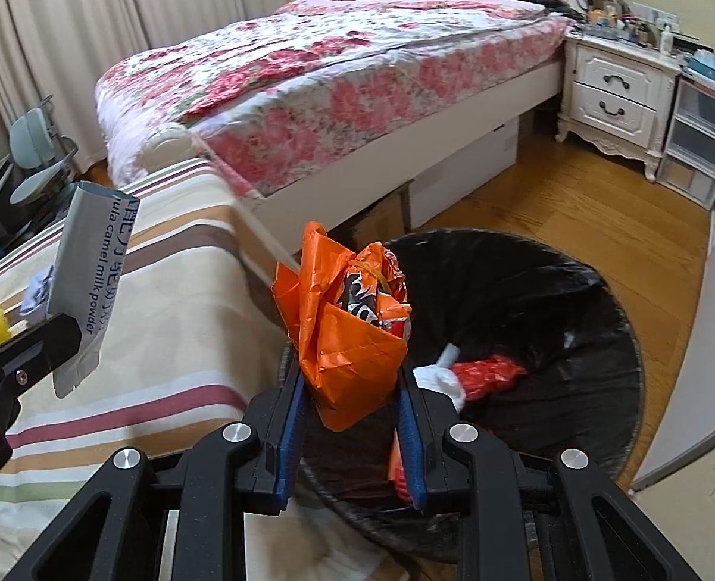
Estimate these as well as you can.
Say the depth of the bin at (578, 342). In meters, please. Just the number.
Answer: 0.269
Say the depth of the crumpled orange snack bag at (346, 342). In meters, please. Just the number.
Answer: 0.099
Say the depth of pixel (212, 65). In meters, please. Just the number.
Answer: 0.767
Say the depth of the packet at (93, 277). In meters, please. Just the number.
Answer: 0.118
Say the depth of pixel (509, 418). In meters, please. Just the number.
Answer: 0.298
Say the depth of pixel (218, 327). In meters, please. Just the number.
Answer: 0.209
farther from camera: pixel (370, 144) or pixel (136, 118)?
Answer: pixel (370, 144)
How much further from the camera does pixel (165, 66) appear to be than pixel (436, 123)? In meters, please. Just the number.
Answer: 0.213
